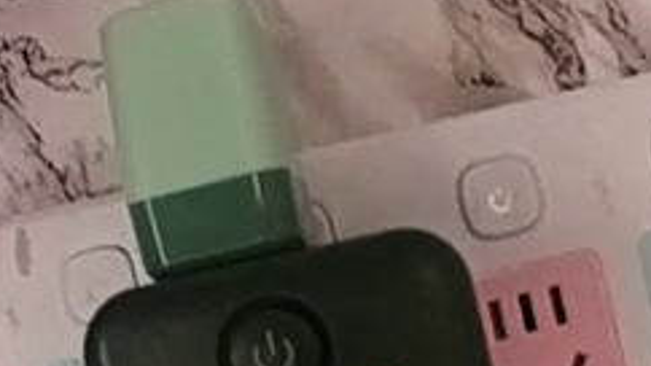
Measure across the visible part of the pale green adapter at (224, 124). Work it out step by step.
Actual span ≈ 2.7 cm
Opposite edges: (120, 147), (285, 111)
Apparent span = √((285 - 120)² + (147 - 111)²) = 169 px
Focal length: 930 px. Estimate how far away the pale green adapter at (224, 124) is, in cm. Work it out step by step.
Distance = focal length · actual span / apparent span = 930 · 2.7 / 169 = 14.9 cm
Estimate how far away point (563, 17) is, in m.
0.225
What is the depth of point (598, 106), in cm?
19.0
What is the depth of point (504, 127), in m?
0.189
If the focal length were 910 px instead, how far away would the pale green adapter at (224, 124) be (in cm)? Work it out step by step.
Distance = focal length · actual span / apparent span = 910 · 2.7 / 169 = 14.5 cm
